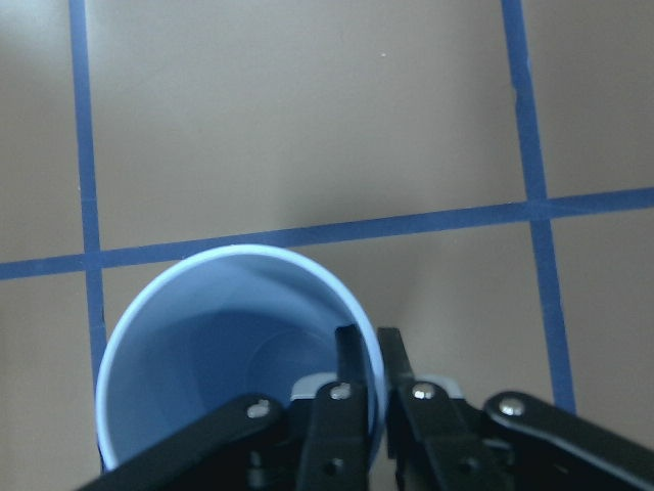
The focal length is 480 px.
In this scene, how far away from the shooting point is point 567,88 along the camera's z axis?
0.23 metres

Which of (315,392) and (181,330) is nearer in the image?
(315,392)

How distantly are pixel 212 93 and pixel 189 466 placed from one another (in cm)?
21.2

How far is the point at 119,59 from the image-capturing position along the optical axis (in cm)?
26.6

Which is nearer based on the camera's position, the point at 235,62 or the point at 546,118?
the point at 546,118

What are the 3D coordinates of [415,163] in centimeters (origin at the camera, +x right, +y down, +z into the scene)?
(4.1, -4.1, 24.3)

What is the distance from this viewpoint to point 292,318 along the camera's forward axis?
0.709 ft

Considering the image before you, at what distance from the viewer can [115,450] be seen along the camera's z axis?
0.14 meters

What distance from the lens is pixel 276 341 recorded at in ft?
0.75

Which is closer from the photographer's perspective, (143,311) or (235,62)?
(143,311)

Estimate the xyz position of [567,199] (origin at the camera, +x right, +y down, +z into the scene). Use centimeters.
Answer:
(11.3, -2.1, 23.3)

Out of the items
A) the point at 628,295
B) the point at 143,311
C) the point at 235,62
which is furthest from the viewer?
the point at 235,62

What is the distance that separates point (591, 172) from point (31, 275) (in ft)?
0.99

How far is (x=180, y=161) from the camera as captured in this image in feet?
0.85

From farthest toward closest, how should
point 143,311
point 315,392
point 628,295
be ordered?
point 628,295, point 143,311, point 315,392

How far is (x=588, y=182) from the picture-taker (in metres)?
0.23

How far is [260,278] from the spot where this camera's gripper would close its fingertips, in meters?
0.05

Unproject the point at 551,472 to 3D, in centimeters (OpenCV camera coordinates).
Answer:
(4.5, 4.7, 9.9)

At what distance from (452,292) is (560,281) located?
0.05 m

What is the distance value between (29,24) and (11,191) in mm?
98

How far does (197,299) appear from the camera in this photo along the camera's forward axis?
6.81 inches

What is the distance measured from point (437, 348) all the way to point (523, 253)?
6.3 cm

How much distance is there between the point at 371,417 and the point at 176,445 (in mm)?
53

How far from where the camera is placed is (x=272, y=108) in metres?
0.25

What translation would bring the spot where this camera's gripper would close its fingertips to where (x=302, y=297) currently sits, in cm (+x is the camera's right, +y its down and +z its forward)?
(-2.4, -1.8, 2.9)

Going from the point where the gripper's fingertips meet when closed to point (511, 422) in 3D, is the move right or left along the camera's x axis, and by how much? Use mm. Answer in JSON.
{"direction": "right", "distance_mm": 27}

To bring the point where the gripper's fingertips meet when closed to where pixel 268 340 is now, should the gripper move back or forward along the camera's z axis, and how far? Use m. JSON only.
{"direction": "forward", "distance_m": 0.067}
